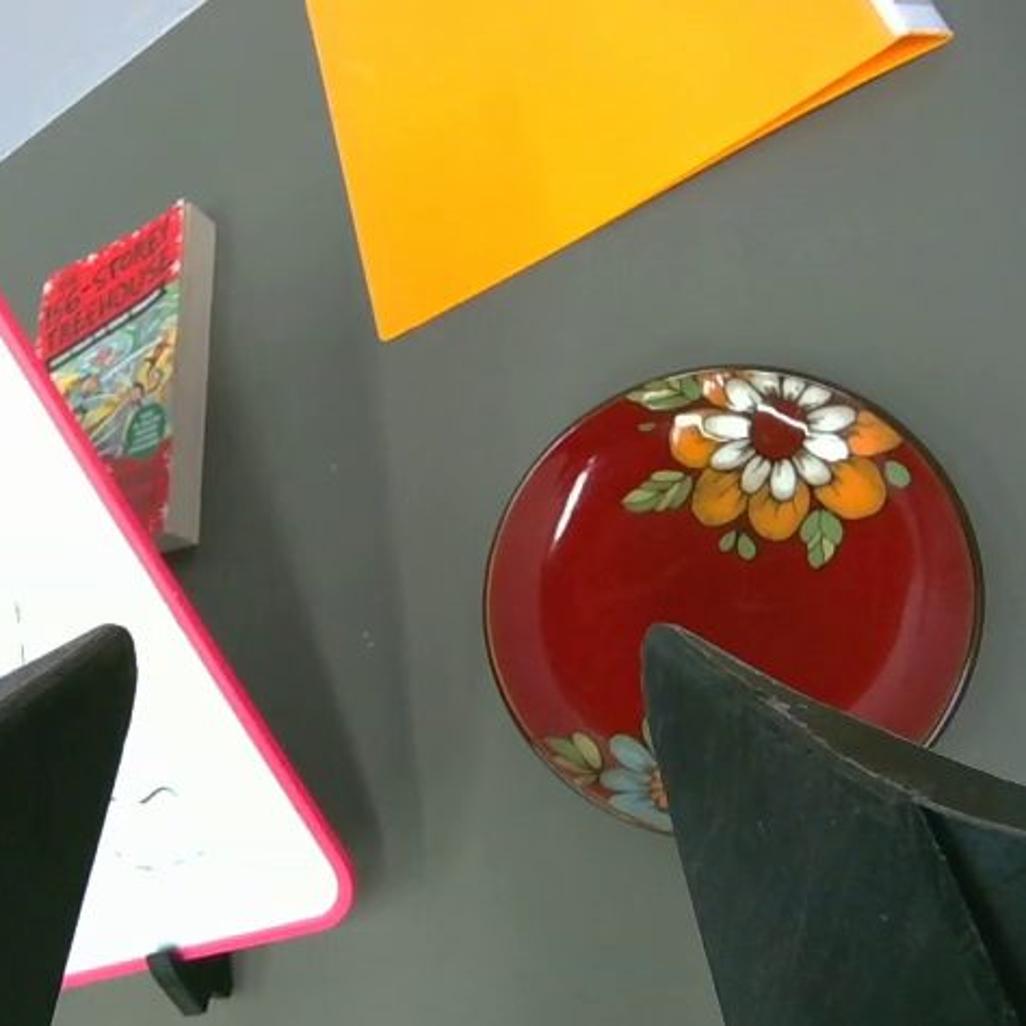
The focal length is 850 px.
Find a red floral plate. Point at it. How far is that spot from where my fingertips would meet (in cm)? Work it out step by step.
Where the fingertips would meet: pixel (387, 642), depth ≈ 14.9 cm
Red floral plate: pixel (758, 509), depth ≈ 28.4 cm
Forward = object depth - fingertip depth = 28.4 - 14.9 = 13.5 cm
Right of the fingertips ≈ 12.1 cm
Down from the fingertips ≈ -2.6 cm
Distance = √(forward² + right² + down²) = √(13.5² + 12.1² + (-2.6)²) = 18.3 cm
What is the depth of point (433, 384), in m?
0.38
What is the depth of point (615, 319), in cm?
34.3
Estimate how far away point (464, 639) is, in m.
0.34
